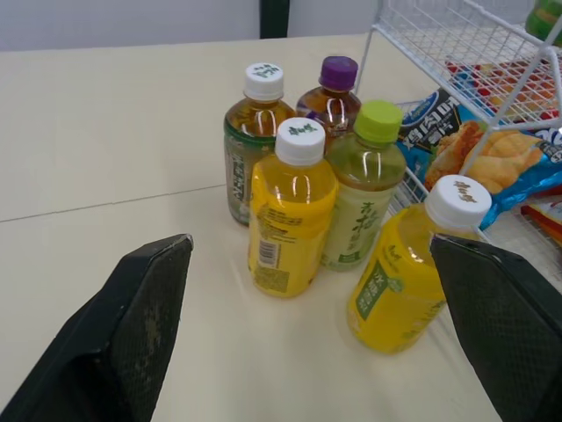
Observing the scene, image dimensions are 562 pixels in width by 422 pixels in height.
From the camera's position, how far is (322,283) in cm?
31.3

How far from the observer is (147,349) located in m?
0.068

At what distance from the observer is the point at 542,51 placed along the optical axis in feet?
0.649

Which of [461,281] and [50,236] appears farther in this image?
[50,236]

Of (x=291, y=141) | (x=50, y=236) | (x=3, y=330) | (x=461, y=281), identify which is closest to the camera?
(x=461, y=281)

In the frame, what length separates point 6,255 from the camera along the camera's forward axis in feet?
1.015

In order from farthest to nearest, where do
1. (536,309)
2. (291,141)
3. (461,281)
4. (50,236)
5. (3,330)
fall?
(50,236) > (3,330) > (291,141) > (461,281) > (536,309)

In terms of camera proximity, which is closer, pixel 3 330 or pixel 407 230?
pixel 407 230

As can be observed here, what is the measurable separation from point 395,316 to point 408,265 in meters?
0.049

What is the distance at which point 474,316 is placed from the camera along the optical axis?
0.080m

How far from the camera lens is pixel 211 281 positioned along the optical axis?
0.309 meters

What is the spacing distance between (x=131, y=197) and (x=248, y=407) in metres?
0.243

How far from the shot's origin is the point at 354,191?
248 millimetres

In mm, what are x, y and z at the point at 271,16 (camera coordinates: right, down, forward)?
(-24, -440, 775)

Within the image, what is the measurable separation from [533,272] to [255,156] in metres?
0.229

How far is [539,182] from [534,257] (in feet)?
0.270

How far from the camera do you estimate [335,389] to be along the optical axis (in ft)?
0.820

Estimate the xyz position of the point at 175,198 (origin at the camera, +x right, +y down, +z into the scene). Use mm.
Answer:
(-116, -14, 372)

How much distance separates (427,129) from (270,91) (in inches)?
7.53

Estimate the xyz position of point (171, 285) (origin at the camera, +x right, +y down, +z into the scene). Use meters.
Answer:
(-0.027, 0.018, 0.084)

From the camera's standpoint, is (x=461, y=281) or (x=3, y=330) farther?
(x=3, y=330)

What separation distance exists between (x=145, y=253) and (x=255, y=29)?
850 millimetres

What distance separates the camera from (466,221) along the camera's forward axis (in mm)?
177
